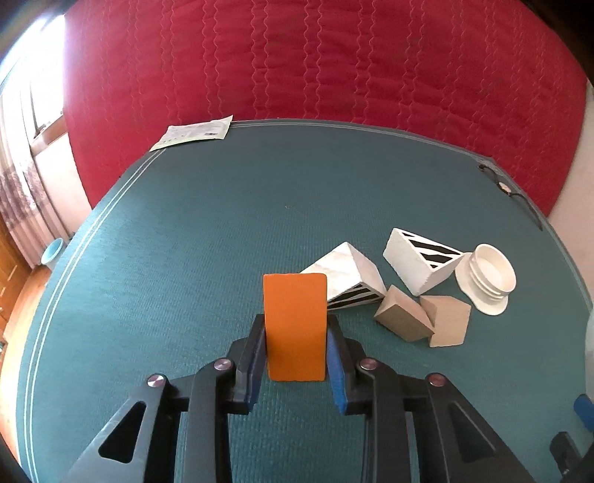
Operator: For which would a laser rangefinder at the camera measure a longer light flight time: the paper slip or the orange block @ (293, 297)?
Robot: The paper slip
Operator: Taking the top-left corner as the origin, which would have the minimum y pixel coordinate, the paper slip or the orange block @ (293, 297)?
Robot: The paper slip
